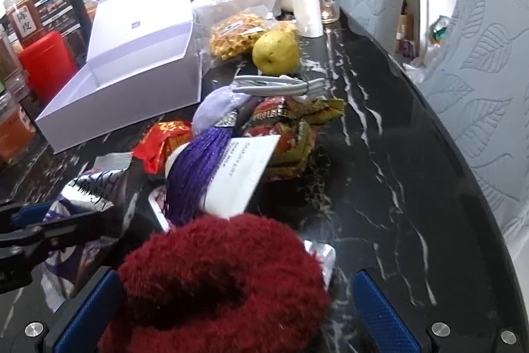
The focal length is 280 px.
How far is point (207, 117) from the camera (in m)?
0.202
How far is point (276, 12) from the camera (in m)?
0.454
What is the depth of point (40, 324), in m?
0.064
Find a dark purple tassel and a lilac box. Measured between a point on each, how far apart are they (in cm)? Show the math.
Dark purple tassel: at (191, 173), depth ≈ 16.9 cm
Lilac box: at (151, 35), depth ≈ 43.4 cm
Offset across the image ≈ 28.8 cm
Depth offset = 43.4 − 16.9 = 26.5 cm
Straight-line distance = √(offset across the image² + depth offset²) = √(28.8² + 26.5²) = 39.1 cm
